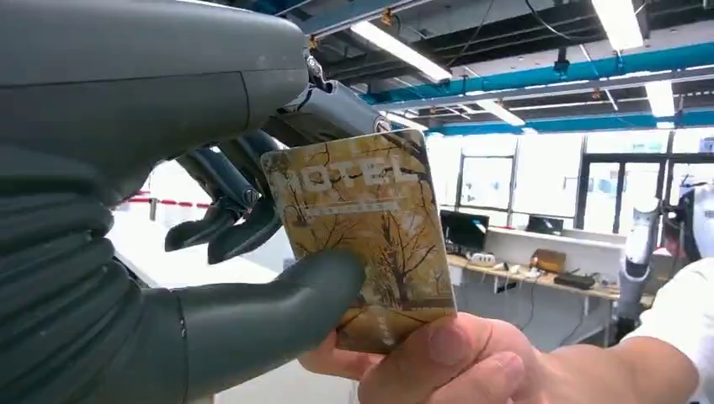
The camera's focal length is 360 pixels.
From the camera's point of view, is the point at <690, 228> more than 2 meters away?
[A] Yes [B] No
[B] No
